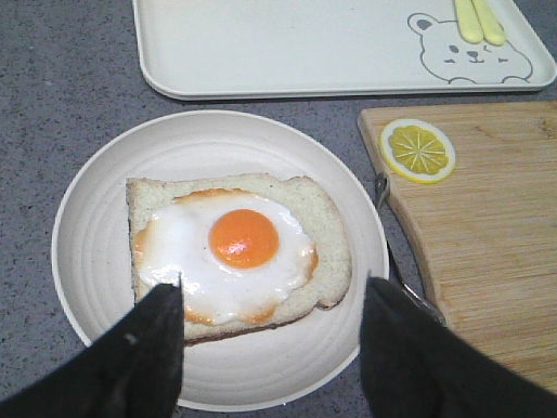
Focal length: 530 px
Q: which is deeper the spot at 334,248 or the spot at 26,408
A: The spot at 334,248.
Q: Tell me if the spot at 547,384 is farther away than the spot at 454,133. (yes/no)
A: No.
Q: Which sits in front relative to the camera, the spot at 328,416 or the spot at 401,56?
A: The spot at 328,416.
Q: Where along the depth axis is the spot at 151,300, counting from the camera (m)?
A: 0.11 metres.
